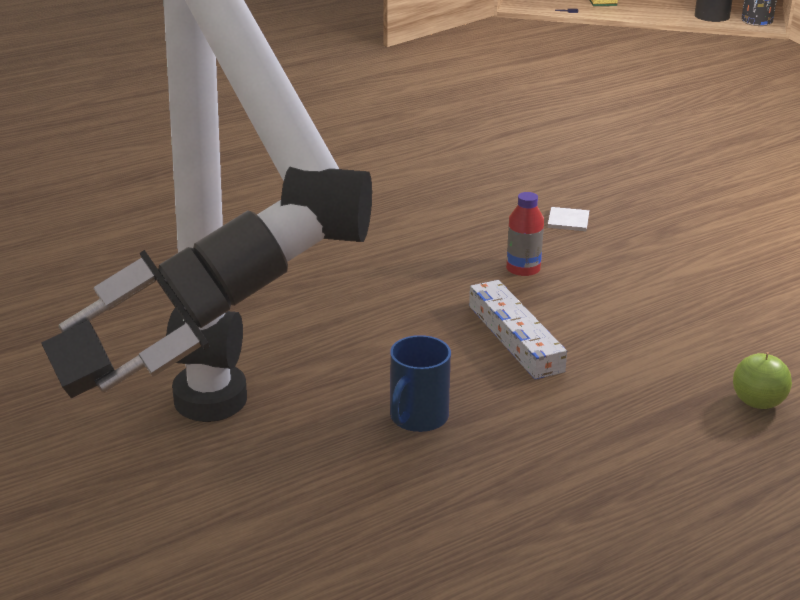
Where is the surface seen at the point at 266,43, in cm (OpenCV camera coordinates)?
(-14.0, -26.9, 127.9)

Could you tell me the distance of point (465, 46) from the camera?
278.9cm

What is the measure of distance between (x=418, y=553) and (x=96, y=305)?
0.454 metres

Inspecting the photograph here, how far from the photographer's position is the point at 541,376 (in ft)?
5.394

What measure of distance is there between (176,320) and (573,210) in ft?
2.656

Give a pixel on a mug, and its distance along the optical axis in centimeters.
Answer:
[419, 386], 150.6 centimeters

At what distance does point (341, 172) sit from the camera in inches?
47.58

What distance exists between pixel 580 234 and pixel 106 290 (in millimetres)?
1017

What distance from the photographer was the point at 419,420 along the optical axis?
153.3cm

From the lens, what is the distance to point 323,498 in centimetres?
143.0

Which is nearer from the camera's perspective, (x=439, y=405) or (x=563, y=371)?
(x=439, y=405)

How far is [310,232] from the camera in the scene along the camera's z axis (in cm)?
119.9

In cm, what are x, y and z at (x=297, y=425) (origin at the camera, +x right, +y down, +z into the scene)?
(-13.1, 16.0, 155.2)

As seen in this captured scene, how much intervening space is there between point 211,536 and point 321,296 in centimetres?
53.8

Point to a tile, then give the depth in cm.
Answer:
[568,219], 203.3 cm

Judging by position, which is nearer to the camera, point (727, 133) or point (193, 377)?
point (193, 377)

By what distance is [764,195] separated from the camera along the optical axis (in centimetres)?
213.2

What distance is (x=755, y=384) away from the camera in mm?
1552

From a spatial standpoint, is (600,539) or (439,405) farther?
(439,405)
